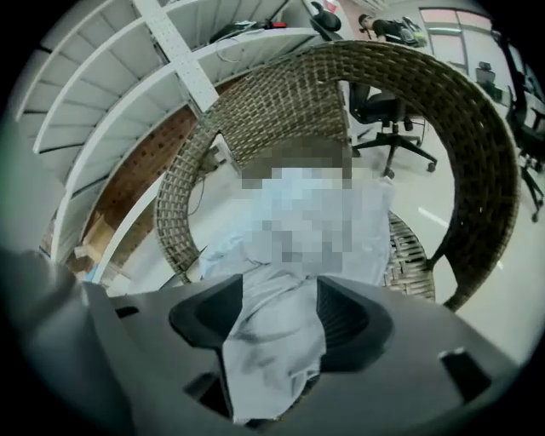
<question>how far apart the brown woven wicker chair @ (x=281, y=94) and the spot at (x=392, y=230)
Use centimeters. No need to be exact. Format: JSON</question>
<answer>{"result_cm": 32}</answer>
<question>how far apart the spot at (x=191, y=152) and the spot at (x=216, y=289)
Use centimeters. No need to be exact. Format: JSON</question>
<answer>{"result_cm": 33}</answer>
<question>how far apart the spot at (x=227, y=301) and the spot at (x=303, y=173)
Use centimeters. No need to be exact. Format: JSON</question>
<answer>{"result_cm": 24}</answer>
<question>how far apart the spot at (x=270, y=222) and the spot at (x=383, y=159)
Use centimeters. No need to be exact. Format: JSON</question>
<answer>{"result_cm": 111}</answer>
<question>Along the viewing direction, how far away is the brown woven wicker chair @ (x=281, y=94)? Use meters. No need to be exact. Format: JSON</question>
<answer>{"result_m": 0.20}</answer>
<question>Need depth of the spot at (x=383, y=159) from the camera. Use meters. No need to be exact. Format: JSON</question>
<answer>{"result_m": 0.78}</answer>
